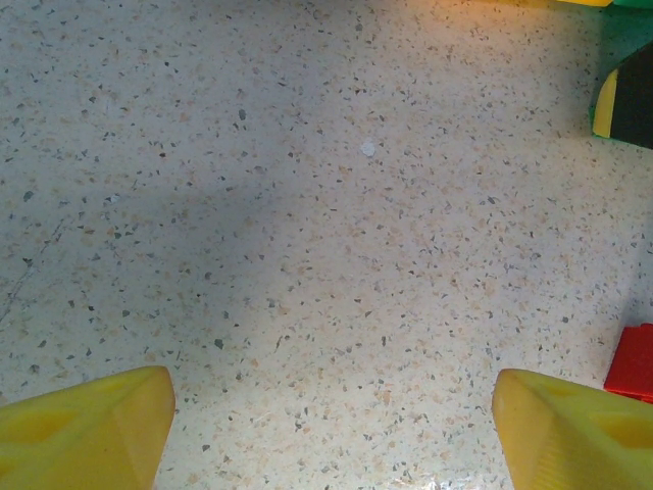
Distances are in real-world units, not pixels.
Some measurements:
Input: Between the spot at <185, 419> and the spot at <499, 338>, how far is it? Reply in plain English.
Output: ~15.0 centimetres
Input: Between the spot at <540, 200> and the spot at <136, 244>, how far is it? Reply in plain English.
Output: ~20.9 centimetres
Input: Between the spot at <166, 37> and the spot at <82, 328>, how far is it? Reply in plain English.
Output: ~13.6 centimetres
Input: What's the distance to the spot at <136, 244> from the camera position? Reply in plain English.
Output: The depth is 16.5 centimetres.
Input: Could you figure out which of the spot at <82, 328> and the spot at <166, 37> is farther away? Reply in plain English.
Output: Farther: the spot at <166, 37>
